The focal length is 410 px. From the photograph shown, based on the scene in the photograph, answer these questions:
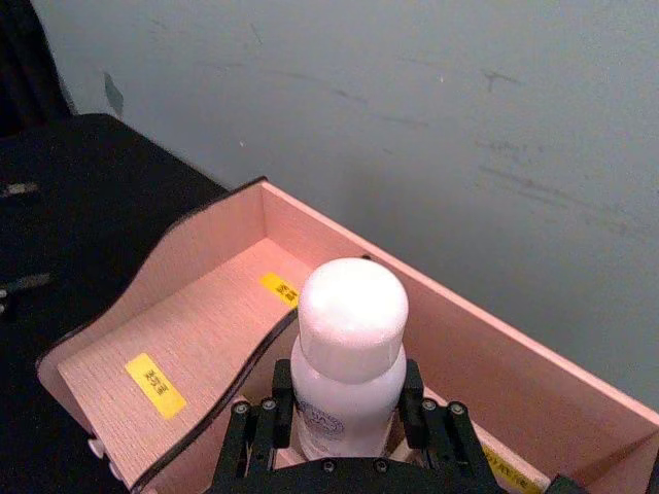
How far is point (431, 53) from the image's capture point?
26.2 cm

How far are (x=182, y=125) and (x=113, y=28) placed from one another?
6.34 inches

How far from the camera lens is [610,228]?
0.793 ft

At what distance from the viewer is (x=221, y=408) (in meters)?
0.208

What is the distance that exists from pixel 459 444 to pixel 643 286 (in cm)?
19.8

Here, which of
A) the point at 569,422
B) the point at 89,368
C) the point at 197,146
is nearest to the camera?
the point at 569,422

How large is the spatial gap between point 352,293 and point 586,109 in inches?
7.44

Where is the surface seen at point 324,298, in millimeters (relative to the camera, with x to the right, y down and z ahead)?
(-1, 15, 119)

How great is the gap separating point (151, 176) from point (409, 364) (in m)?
0.515

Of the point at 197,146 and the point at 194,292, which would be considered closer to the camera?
the point at 194,292

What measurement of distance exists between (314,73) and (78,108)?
0.714 m

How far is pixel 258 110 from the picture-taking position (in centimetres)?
41.9

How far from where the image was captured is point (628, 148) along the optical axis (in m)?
0.215

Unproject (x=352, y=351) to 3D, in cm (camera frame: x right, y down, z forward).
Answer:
(0.7, 3.0, 11.5)

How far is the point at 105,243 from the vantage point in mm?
462

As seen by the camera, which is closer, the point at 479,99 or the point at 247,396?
the point at 247,396

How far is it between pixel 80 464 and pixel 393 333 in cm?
28.7

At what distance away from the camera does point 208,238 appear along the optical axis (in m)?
0.293

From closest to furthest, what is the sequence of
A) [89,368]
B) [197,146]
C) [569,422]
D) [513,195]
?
[569,422] → [89,368] → [513,195] → [197,146]

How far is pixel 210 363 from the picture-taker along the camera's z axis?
0.251m

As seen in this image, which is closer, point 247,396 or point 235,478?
point 235,478

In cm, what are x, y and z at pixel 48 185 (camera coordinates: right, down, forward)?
(-37.9, -8.4, 54.8)

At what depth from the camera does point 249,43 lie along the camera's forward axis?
0.377m
